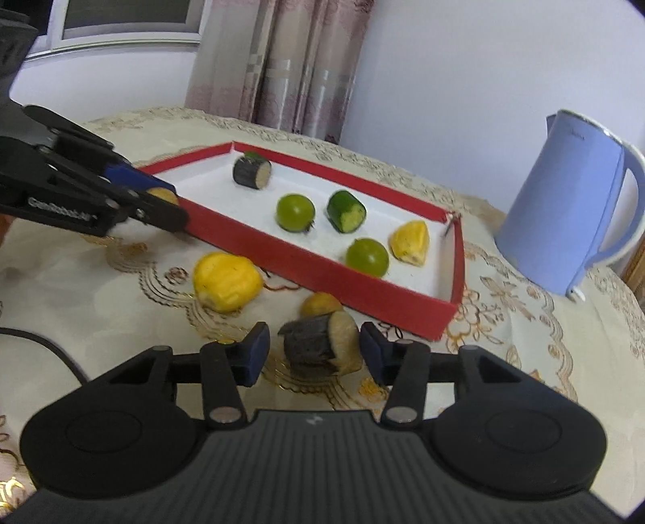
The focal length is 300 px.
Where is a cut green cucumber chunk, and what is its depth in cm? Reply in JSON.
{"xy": [346, 211], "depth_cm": 28.3}
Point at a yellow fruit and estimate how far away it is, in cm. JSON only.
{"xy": [227, 281], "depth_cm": 18.4}
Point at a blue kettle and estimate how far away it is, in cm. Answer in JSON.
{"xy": [552, 231], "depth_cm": 28.8}
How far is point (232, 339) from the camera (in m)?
0.172
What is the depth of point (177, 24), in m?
0.756
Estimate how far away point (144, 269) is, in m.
0.204
